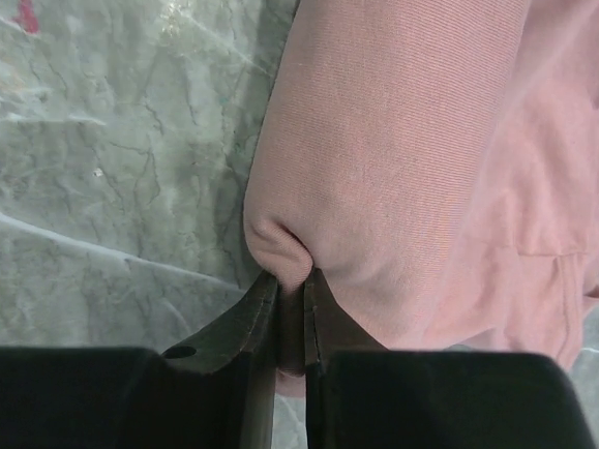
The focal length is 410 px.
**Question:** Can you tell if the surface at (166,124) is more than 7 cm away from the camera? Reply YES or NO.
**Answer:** YES

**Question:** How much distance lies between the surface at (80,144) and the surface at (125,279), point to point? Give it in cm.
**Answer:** Roughly 4.7 cm

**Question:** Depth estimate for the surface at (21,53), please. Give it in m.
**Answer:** Roughly 0.111 m

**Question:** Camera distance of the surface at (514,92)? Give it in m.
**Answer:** Roughly 0.176 m

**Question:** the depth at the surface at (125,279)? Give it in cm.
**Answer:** Roughly 14.0 cm

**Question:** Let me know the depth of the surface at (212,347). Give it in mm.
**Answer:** Roughly 77 mm

